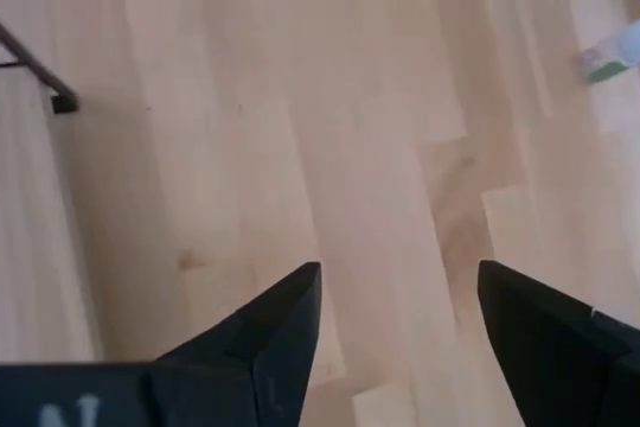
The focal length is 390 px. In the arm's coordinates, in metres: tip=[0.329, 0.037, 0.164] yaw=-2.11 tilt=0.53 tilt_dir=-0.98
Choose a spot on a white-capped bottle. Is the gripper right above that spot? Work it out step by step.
White-capped bottle: at (625, 49)
Spot straight below the gripper: (318, 267)
Error right in the image ≈ 0.246 m
Error up in the image ≈ 0.181 m
Image right, in the arm's axes = (cos(yaw), sin(yaw)) = (cos(-2.11), sin(-2.11)) = (-0.513, -0.858)
Image up, in the arm's axes = (-sin(yaw), cos(yaw)) = (0.858, -0.513)
Move = error right × image right + error up × image up = 0.246 × (-0.513, -0.858) + 0.181 × (0.858, -0.513) = (0.029, -0.304) m
Goal = tip + move = (0.329, 0.037) + (0.029, -0.304) = (0.358, -0.267) m
Length of the move = √(0.029² + (-0.304)²) = 0.305 m
Lined up (within 0.02 m)? 0.305 ≥ 0.02, so no
